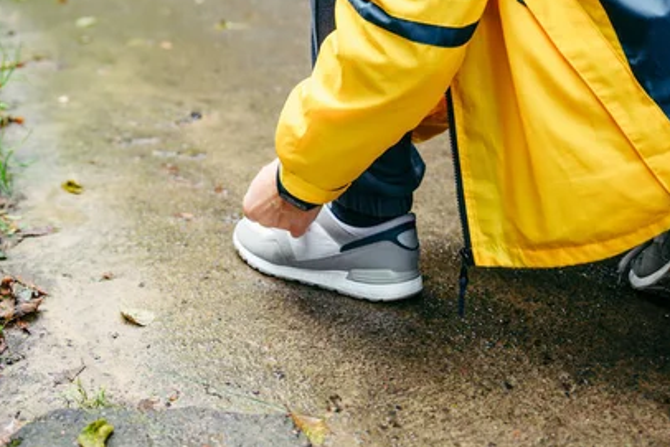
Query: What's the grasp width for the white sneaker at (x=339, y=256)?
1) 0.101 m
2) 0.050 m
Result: 1) 0.101 m
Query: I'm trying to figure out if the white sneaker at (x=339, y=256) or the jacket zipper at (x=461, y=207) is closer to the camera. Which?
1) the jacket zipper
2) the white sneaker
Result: 1) the jacket zipper
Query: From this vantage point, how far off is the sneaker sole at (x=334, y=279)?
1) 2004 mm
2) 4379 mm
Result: 1) 2004 mm
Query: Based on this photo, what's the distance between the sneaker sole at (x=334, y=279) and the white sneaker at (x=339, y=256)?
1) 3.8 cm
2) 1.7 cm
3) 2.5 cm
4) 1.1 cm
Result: 1) 3.8 cm
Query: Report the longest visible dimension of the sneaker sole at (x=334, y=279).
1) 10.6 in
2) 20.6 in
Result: 1) 10.6 in
